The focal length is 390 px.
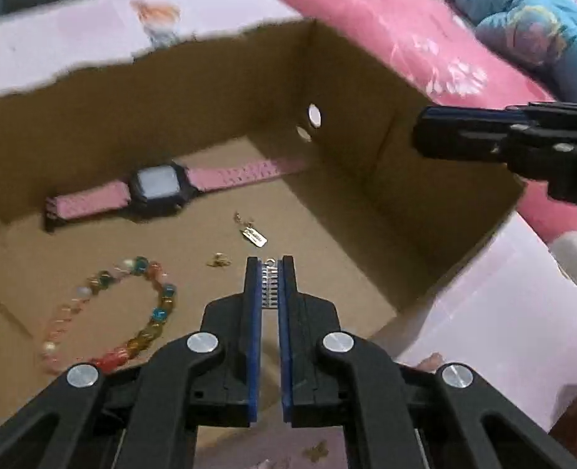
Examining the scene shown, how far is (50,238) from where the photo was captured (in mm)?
248

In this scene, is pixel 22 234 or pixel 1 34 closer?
pixel 22 234

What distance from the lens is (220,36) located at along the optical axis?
249 millimetres

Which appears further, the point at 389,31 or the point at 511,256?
the point at 389,31

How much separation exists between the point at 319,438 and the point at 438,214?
0.179m

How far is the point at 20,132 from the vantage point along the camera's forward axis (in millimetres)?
201

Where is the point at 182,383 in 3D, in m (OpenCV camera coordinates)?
(-0.021, 0.030, 0.071)

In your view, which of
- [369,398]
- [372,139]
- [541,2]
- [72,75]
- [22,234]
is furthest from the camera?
[541,2]

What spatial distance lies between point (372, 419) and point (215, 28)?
0.513 meters

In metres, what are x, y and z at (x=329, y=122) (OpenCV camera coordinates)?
(0.037, -0.100, 0.336)

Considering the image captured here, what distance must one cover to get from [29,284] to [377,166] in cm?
28.4

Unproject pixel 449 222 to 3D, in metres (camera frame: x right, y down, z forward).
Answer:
(0.120, -0.006, 0.271)

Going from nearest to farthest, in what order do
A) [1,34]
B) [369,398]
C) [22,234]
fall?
1. [369,398]
2. [22,234]
3. [1,34]

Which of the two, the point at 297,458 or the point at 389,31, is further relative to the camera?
the point at 389,31

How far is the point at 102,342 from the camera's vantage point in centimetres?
22.0

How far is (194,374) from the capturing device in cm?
7.7

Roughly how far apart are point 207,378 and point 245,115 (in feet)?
0.938

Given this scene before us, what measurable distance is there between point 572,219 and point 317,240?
0.284 metres

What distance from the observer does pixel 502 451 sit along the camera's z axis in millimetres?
58

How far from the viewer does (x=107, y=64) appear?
211 millimetres

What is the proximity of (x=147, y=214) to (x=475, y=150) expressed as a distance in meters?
0.227

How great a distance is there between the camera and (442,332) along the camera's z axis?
27.6 centimetres

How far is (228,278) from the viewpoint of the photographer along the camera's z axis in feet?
0.868
